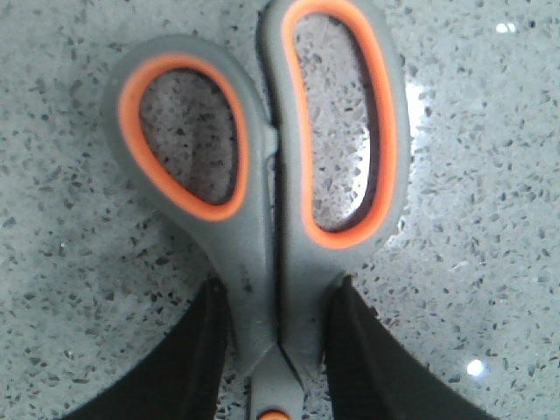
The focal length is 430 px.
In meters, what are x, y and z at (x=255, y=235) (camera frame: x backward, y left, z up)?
(-0.107, 0.006, -0.011)

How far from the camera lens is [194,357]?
0.253 feet

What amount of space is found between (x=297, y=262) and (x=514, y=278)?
68 mm

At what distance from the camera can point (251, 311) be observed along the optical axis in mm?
110

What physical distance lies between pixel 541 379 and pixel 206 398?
111 mm

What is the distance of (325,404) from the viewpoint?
132 millimetres

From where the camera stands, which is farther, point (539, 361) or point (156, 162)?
point (539, 361)

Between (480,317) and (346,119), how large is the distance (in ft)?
0.23

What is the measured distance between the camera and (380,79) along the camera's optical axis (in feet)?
0.37

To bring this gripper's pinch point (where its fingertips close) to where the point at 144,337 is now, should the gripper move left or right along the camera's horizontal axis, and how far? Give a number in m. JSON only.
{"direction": "left", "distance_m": 0.040}

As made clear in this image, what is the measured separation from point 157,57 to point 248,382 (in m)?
0.10

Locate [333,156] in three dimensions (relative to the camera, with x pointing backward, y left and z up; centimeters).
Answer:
(-12.2, -1.5, 1.0)

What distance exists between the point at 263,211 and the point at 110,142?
44mm

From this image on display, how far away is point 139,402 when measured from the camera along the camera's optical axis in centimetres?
6.4

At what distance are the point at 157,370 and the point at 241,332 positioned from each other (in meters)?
0.04

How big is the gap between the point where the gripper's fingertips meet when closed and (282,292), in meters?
0.009

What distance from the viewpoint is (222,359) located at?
3.64 inches

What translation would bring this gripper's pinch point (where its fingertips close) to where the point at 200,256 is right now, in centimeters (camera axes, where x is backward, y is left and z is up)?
(-0.9, 2.3, 1.4)

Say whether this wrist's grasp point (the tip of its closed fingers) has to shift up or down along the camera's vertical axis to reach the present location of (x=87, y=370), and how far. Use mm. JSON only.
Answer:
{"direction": "down", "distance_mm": 20}

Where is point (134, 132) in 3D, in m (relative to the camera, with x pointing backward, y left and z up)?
(-0.110, 0.037, 0.015)

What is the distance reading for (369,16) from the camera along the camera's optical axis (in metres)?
0.11

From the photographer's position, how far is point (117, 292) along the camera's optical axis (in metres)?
0.13

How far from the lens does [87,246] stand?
0.407 feet
